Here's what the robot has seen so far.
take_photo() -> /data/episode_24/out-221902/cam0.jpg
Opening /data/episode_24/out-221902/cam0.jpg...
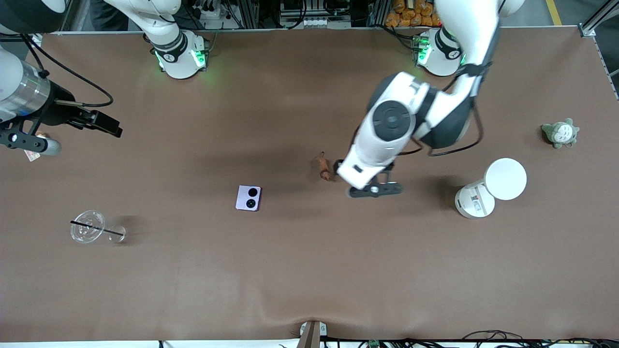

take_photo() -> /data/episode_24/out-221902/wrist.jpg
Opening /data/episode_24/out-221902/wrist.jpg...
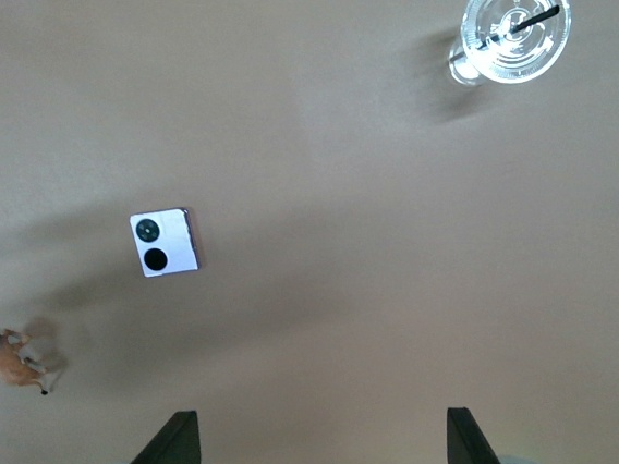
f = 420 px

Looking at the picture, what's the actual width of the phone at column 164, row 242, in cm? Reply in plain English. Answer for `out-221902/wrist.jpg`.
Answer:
The span of the phone at column 164, row 242 from edge to edge is 8 cm.
